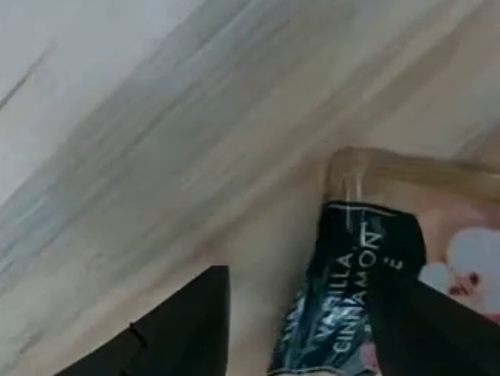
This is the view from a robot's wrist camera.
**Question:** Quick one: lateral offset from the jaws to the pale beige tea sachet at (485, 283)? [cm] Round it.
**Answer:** Right by 4 cm

